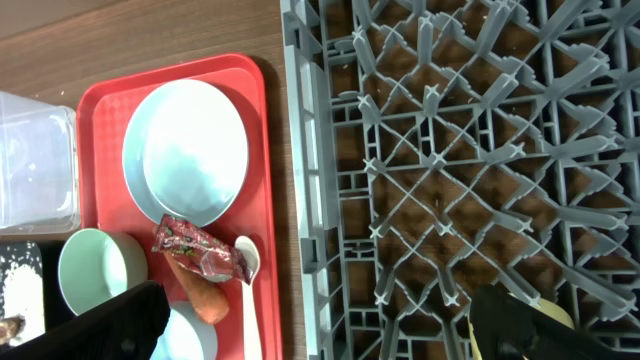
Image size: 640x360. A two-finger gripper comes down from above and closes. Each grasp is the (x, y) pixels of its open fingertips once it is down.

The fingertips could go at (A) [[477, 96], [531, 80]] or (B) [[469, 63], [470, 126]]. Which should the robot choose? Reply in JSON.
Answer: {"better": "A", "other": "misses"}

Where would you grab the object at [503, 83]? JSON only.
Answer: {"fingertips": [[500, 69], [501, 108]]}

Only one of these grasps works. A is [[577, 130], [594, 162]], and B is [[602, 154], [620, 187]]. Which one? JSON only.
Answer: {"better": "A", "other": "finger_hits_object"}

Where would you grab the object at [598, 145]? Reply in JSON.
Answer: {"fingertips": [[585, 164], [586, 129]]}

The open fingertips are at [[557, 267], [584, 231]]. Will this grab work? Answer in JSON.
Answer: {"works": false, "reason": "misses"}

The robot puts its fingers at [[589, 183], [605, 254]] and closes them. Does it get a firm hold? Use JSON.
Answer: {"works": true}

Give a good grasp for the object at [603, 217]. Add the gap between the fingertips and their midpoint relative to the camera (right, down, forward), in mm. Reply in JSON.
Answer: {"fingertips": [[593, 241], [603, 195]], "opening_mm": 34, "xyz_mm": [205, 28, 233]}

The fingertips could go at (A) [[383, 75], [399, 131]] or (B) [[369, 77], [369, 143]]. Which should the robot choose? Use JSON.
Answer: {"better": "B", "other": "slips"}

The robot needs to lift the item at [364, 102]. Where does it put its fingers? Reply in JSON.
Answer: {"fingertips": [[365, 91], [370, 129]]}

